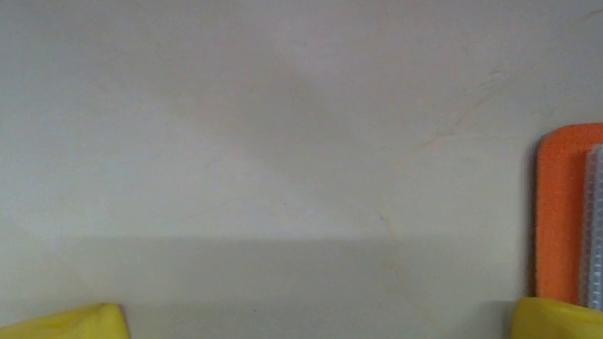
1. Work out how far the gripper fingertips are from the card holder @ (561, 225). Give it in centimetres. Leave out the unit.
6.4
